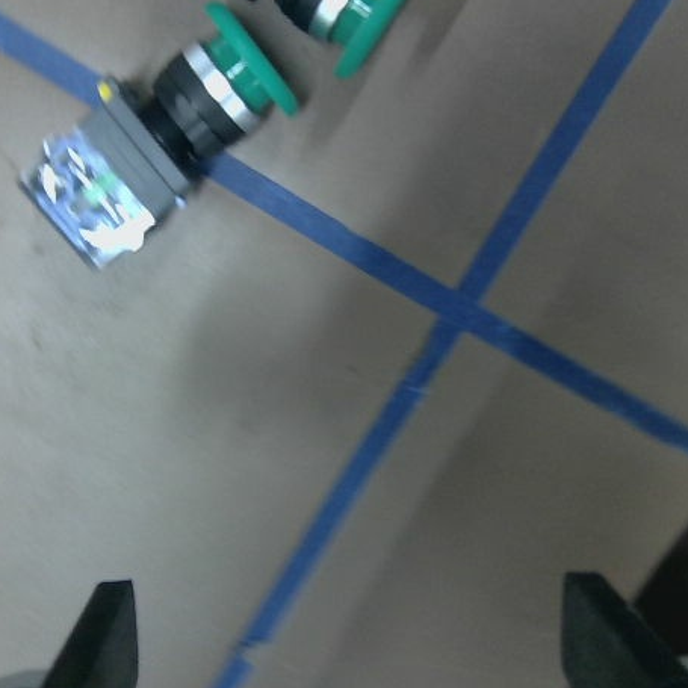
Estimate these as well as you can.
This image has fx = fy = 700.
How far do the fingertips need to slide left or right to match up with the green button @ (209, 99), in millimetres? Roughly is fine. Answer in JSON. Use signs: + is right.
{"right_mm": -37}
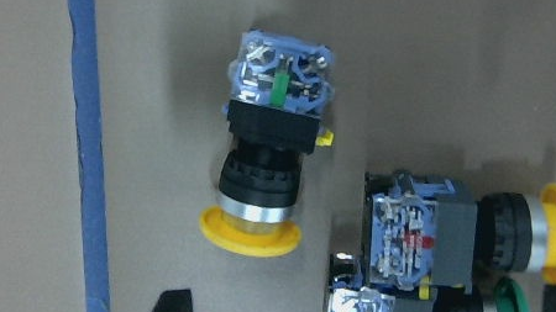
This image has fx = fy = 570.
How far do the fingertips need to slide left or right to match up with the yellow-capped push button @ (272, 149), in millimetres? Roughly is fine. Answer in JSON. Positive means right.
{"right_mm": -29}
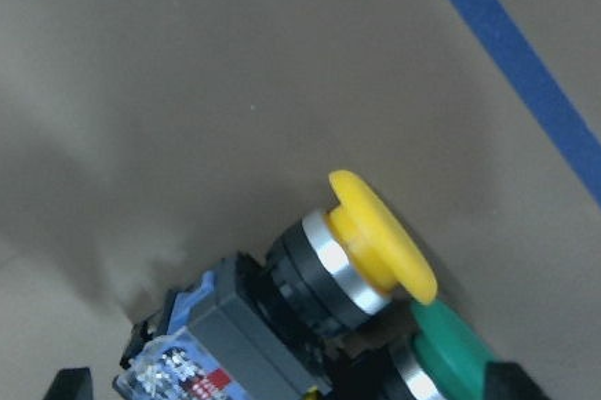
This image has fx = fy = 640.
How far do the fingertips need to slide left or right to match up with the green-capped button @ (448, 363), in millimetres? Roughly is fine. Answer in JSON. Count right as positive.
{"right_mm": 42}
